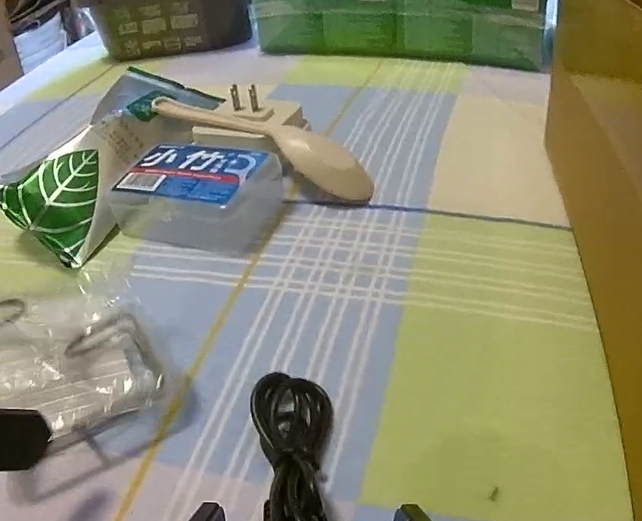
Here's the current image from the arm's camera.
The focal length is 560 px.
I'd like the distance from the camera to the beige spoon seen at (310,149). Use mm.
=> about 304 mm
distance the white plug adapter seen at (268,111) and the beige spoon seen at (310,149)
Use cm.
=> about 5.3 cm
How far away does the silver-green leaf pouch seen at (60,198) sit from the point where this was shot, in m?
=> about 0.290 m
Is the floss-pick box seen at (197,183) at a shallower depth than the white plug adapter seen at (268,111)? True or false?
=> true
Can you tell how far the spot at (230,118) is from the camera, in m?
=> about 0.331 m
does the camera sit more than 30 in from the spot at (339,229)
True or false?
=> false
